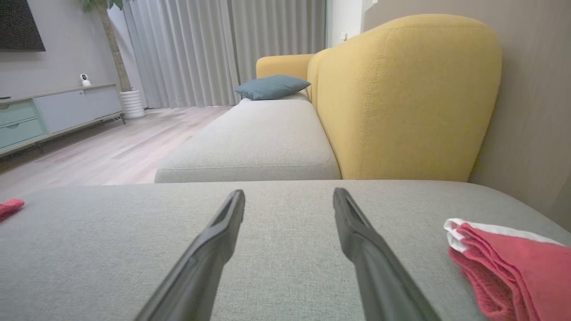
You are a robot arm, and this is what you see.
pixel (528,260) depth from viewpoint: 18.7 centimetres
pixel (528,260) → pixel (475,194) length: 24.7 centimetres
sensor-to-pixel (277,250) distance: 26.8 centimetres
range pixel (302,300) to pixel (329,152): 53.8 centimetres
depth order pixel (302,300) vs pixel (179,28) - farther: Pixel (179,28)
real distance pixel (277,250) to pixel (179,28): 413.7 centimetres
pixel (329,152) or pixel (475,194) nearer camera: Pixel (475,194)
